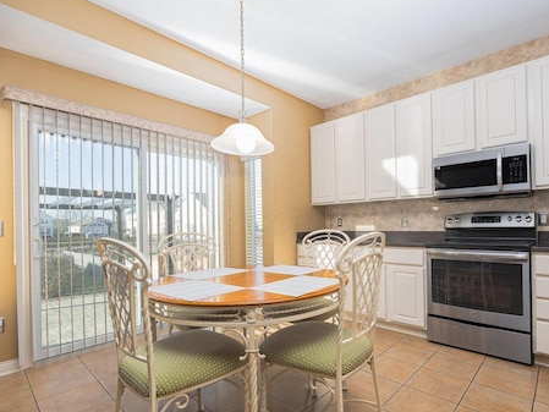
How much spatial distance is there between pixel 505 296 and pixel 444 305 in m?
0.48

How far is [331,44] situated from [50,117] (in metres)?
2.46

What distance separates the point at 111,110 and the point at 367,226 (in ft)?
9.78

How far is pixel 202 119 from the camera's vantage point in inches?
146

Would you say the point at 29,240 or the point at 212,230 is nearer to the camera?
the point at 29,240

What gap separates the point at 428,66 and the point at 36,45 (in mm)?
3427

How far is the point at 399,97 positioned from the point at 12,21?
341 cm

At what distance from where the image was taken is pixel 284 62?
3128 millimetres

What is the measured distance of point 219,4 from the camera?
235 cm

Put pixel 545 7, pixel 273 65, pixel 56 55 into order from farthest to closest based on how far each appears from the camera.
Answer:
pixel 273 65, pixel 56 55, pixel 545 7

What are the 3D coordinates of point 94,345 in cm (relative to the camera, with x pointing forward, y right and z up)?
(282, -159, -126)

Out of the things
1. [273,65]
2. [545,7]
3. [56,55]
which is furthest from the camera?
[273,65]

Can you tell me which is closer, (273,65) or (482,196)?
(482,196)

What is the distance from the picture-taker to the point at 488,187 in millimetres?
2464

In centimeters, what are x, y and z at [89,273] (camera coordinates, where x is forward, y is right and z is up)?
(282, -161, -61)

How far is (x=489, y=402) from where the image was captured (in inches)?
64.5

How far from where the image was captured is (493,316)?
2218mm

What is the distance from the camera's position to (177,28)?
2.66 metres

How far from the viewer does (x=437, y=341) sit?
8.30 ft

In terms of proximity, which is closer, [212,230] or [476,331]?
[476,331]

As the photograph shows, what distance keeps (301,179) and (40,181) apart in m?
2.56

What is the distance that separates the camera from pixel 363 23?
8.22 ft

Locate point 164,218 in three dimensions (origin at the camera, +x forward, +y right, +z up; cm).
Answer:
(327, -112, -14)
